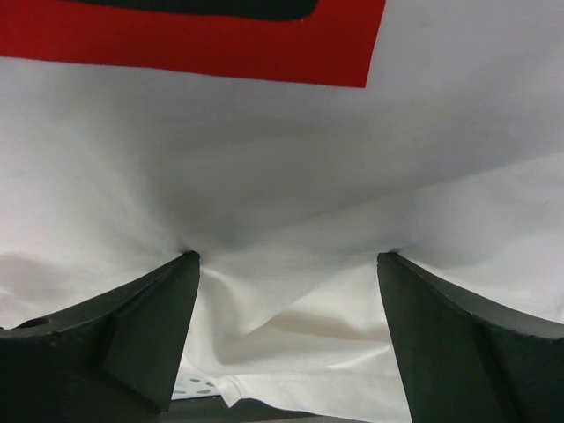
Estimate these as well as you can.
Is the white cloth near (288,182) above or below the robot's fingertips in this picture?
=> above
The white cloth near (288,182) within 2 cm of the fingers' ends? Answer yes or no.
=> no
